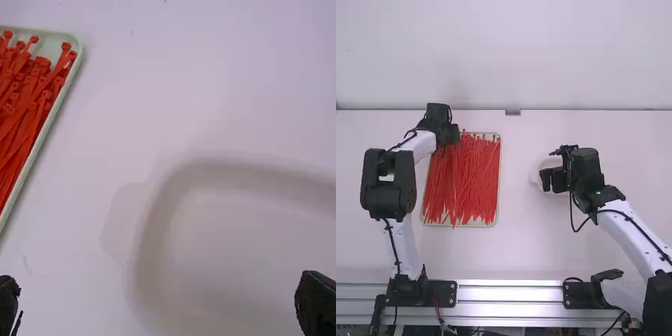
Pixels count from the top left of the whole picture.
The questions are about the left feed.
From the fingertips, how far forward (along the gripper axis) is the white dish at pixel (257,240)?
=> 12.5 centimetres
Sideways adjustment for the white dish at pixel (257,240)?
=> 8.1 centimetres to the right
